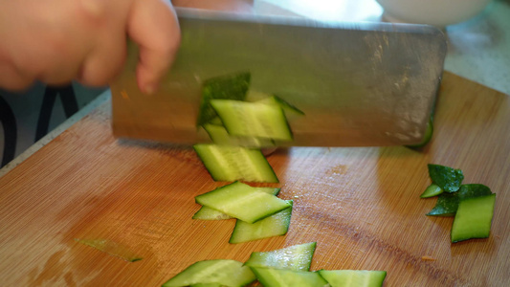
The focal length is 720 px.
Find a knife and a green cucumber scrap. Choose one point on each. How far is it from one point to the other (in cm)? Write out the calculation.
Knife: pixel (299, 75), depth ≈ 42.9 cm
Green cucumber scrap: pixel (242, 202), depth ≈ 42.7 cm
Difference across the image ≈ 8.4 cm
Depth difference = 42.9 - 42.7 = 0.2 cm
Total distance = sqrt(difference across the image^2 + depth difference^2) = sqrt(8.4^2 + 0.2^2) = 8.4 cm
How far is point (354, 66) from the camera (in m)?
0.428
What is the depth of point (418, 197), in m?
0.445
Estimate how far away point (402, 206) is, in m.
0.439
